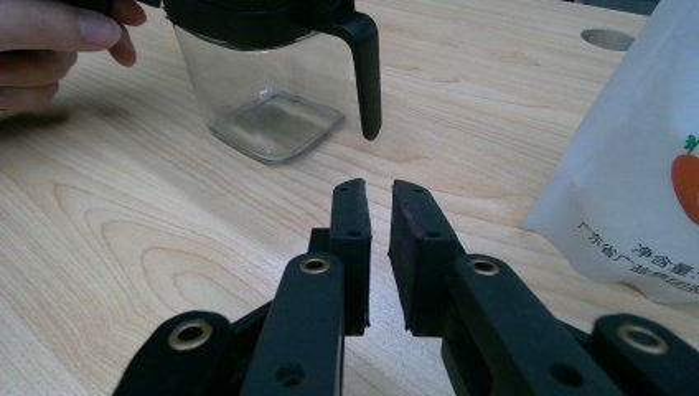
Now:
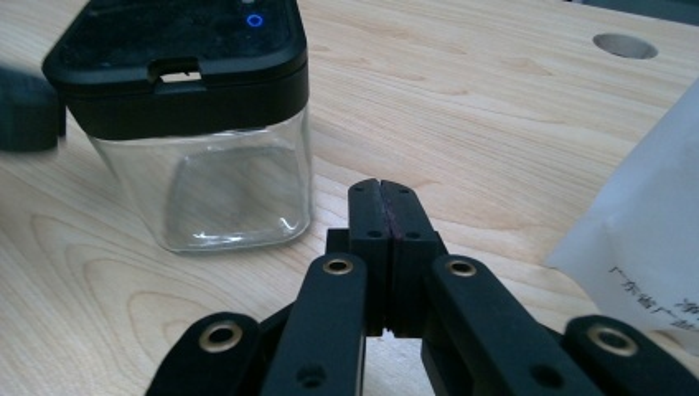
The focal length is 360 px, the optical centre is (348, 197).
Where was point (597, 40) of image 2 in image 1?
[585, 34]
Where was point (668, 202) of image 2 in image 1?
[621, 155]
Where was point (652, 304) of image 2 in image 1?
[613, 252]
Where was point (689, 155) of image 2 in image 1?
[635, 110]
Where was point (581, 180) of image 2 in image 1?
[561, 157]
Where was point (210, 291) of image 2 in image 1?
[215, 247]
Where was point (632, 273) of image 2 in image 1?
[596, 226]
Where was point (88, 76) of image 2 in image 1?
moved
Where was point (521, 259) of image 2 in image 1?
[501, 223]
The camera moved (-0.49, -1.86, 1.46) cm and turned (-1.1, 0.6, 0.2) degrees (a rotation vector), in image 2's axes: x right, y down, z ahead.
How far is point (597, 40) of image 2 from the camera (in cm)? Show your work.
Same point in image 1: (585, 34)
Lens distortion: small
With the camera's turn undone = (585, 34) rotated by (1.1, -0.6, -0.2) degrees = (581, 26)
Shift in x = 581 - 597 = -16 px
Pixels from centre = 581 - 348 = 233 px
Depth = (focal length × move right - pixels from centre × move ahead) / shift = (360 × (-0.49) - 233 × 1.46) / (-16) = (-176.4 - 340.18) / (-16) = -516.58 / (-16) = 32.3 cm
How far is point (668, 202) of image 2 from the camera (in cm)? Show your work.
Same point in image 1: (621, 155)
Lens distortion: small
With the camera's turn undone = (621, 155) rotated by (1.1, -0.6, -0.2) degrees = (616, 147)
Shift in y = 147 - 202 = -55 px
Pixels from centre = 147 - 197 = -50 px
Depth = (focal length × move down - pixels from centre × move ahead) / shift = (360 × (-1.86) - (-50) × 1.46) / (-55) = (-669.6 - (-73)) / (-55) = -596.6 / (-55) = 10.8 cm
